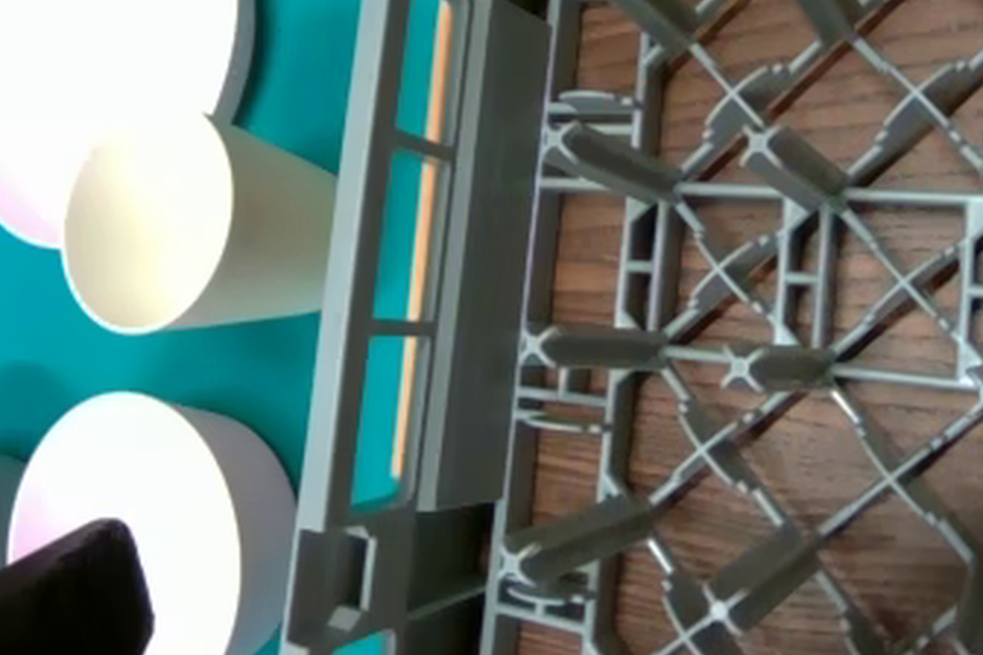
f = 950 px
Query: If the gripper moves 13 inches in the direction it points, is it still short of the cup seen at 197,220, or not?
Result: no
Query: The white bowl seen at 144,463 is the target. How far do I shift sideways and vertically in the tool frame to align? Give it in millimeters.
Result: left: 168 millimeters; down: 154 millimeters
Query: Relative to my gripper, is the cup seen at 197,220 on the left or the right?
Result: left
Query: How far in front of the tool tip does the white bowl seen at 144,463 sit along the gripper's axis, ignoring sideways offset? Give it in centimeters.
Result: 20.9 centimeters
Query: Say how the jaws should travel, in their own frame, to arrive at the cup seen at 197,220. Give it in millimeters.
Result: left: 126 millimeters; down: 51 millimeters; forward: 199 millimeters
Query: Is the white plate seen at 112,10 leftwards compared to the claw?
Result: yes
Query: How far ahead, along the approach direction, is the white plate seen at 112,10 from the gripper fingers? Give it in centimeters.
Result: 37.9 centimeters
